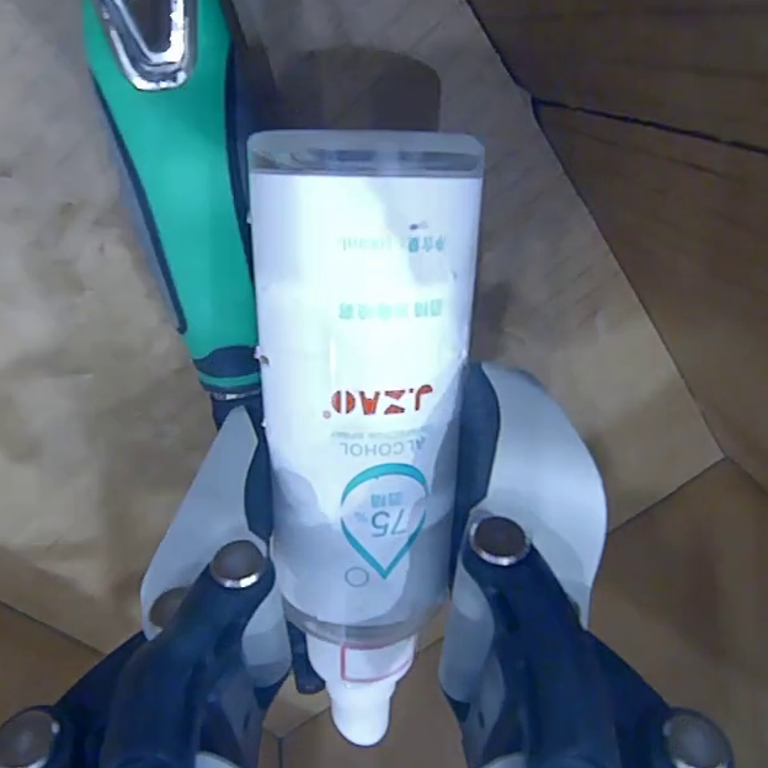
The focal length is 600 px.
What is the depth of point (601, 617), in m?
0.213
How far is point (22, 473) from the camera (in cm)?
17.7
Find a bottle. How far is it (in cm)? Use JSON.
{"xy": [364, 224], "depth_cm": 9.3}
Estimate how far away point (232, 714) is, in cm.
7.6
